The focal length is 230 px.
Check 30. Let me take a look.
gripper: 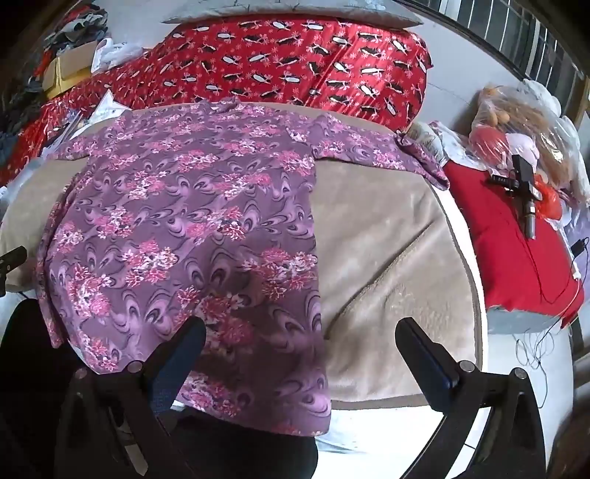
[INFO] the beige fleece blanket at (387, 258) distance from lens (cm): 23
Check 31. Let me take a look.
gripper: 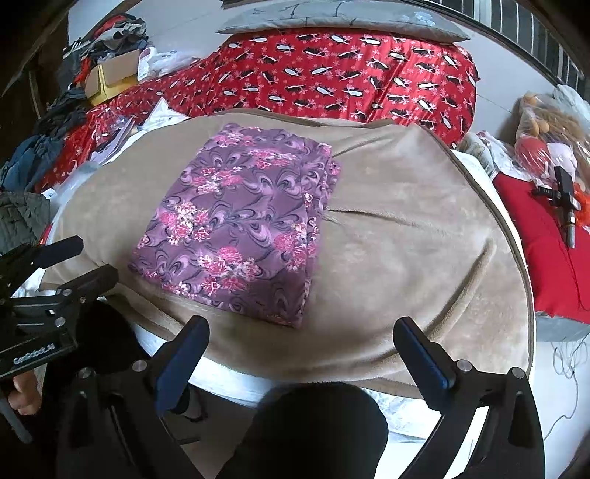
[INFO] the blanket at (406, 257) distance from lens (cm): 25
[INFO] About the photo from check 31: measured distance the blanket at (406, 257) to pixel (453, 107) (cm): 54
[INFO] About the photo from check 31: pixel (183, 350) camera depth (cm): 7
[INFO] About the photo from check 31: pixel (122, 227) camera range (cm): 28
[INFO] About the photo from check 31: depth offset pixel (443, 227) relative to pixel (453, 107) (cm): -16
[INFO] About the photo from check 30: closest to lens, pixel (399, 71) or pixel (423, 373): pixel (423, 373)
